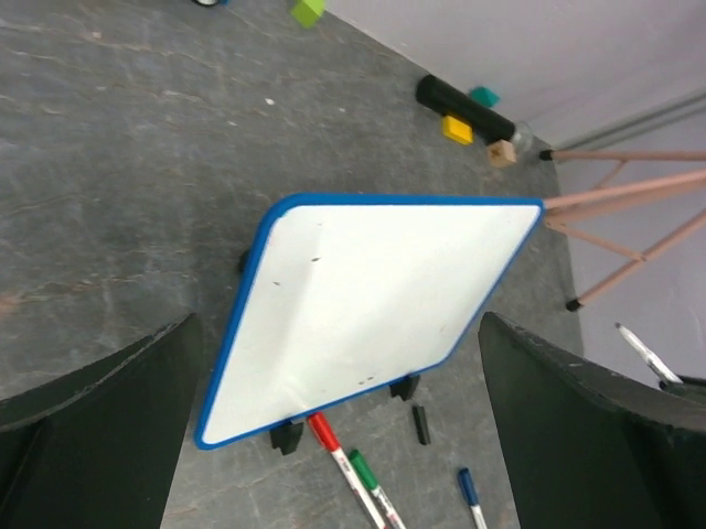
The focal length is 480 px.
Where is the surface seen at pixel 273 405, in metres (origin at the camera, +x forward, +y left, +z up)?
(0.357, 0.060, -0.105)

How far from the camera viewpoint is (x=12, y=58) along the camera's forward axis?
0.324 m

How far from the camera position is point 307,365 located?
13.86 inches

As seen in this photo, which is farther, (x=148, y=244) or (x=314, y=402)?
(x=314, y=402)

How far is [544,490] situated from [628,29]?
27.78 inches

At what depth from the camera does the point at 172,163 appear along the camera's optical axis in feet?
1.275

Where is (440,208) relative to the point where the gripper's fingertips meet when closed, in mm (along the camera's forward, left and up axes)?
(179, -64, 57)

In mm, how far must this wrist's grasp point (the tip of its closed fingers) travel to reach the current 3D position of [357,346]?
237

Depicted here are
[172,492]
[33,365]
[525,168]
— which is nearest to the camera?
[33,365]

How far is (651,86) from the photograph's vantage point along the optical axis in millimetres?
753

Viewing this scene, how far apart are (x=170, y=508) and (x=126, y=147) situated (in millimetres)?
270

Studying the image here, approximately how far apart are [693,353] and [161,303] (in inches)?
30.76

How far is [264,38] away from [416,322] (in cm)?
32.2

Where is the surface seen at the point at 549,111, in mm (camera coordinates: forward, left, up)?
(810, -333, 259)

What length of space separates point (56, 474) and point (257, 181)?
0.385 meters

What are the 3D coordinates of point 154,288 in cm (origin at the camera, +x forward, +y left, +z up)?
(35.9, 15.0, -1.8)

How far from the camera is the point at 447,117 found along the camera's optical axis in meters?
0.669

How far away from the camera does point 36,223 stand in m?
0.314

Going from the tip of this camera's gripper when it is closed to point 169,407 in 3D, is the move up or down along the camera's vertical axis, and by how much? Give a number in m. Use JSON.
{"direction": "down", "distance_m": 0.017}

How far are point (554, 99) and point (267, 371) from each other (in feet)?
2.242

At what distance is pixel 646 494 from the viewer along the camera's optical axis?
0.067m

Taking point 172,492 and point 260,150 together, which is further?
point 260,150

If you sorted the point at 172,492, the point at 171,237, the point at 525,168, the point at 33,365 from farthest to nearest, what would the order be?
the point at 525,168 > the point at 171,237 > the point at 172,492 > the point at 33,365

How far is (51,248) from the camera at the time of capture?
0.317 metres

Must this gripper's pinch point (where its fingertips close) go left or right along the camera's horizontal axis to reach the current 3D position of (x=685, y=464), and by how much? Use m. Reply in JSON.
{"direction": "right", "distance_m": 0.045}

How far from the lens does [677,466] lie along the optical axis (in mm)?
60

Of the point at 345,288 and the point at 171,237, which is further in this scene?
the point at 171,237
